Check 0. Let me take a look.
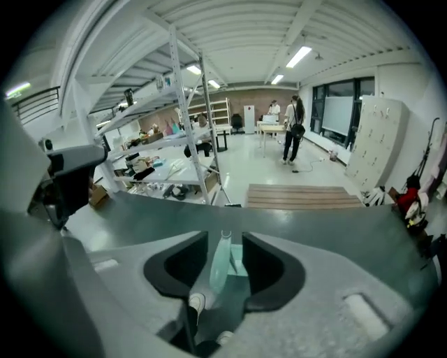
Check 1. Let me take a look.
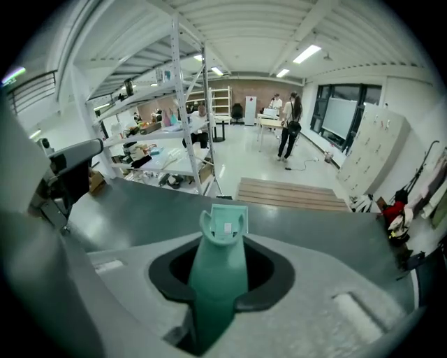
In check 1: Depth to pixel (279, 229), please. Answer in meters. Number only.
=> 0.88
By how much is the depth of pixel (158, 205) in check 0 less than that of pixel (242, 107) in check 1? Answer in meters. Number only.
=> 3.82
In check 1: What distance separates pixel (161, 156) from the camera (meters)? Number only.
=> 1.46
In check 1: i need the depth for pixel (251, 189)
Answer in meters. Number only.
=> 1.58
